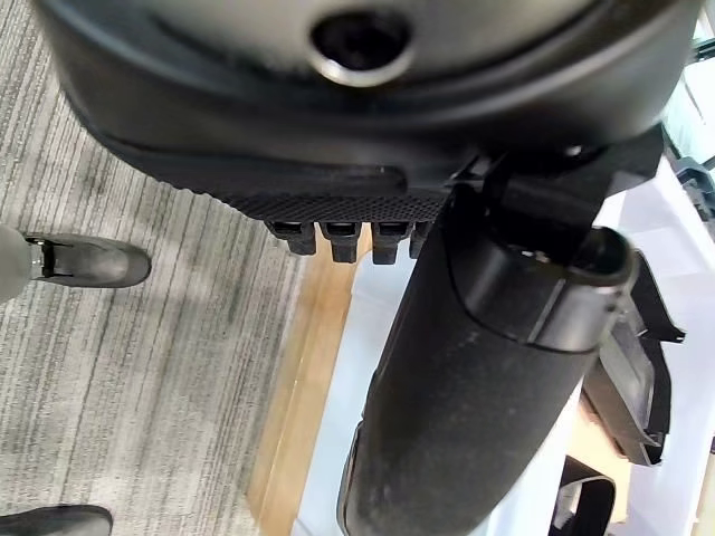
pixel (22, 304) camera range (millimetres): 421
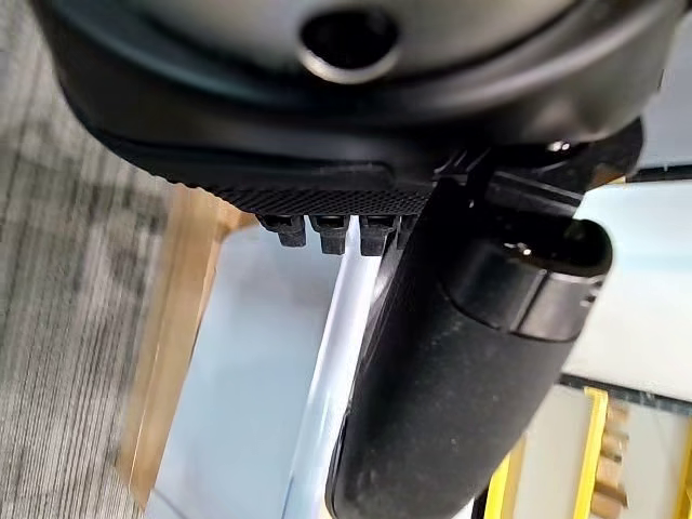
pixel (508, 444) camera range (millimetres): 73
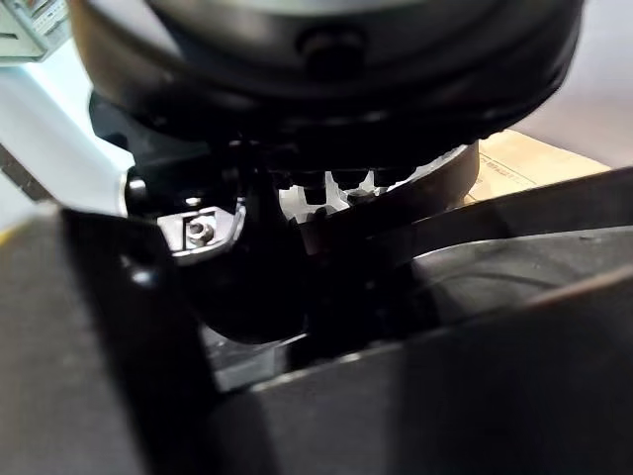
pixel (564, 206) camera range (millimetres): 110
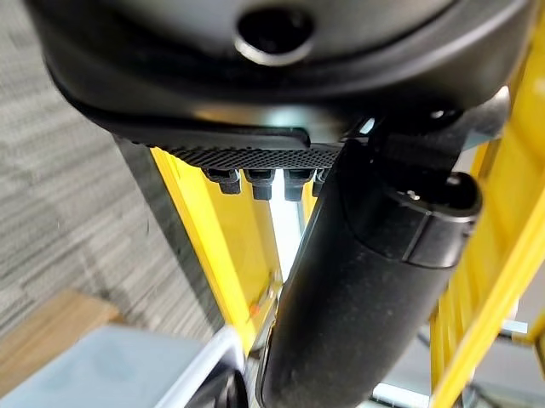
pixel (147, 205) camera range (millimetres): 866
